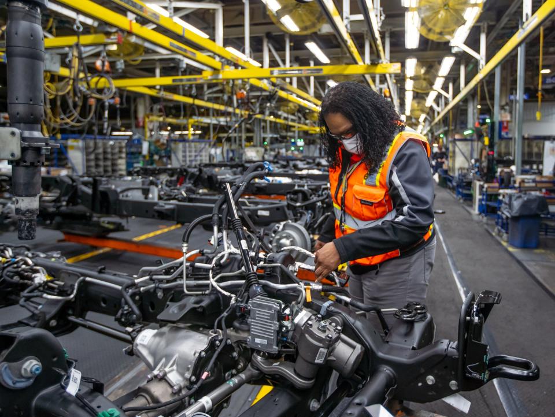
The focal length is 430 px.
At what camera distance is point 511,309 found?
165 inches

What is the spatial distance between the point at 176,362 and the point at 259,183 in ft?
17.1

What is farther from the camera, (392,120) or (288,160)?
(288,160)

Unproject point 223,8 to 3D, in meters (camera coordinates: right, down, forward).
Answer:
(-1.19, -4.38, 9.48)

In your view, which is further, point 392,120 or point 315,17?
point 315,17

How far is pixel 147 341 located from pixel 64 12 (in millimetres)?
4897

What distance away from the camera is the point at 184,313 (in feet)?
6.88

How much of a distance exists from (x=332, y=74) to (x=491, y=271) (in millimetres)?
4539

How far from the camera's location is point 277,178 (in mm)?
7570

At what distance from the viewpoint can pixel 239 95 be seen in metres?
8.93

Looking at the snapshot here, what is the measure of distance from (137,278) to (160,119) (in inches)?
513

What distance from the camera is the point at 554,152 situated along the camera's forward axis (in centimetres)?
1174

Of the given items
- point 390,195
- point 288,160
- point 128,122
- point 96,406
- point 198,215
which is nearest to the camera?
point 96,406

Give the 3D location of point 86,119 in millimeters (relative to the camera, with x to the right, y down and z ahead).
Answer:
(-2588, -1202, 5848)

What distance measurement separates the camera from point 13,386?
1.38m

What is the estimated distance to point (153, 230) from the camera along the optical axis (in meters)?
7.91

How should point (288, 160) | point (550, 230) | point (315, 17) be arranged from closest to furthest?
point (315, 17) → point (550, 230) → point (288, 160)

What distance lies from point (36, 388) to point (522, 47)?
8279mm

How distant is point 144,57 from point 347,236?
7.75 m

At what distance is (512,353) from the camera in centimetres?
326

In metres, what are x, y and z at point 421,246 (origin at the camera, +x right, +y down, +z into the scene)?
(0.69, 0.18, 2.06)

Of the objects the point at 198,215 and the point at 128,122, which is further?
the point at 128,122

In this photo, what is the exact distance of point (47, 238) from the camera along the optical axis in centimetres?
699
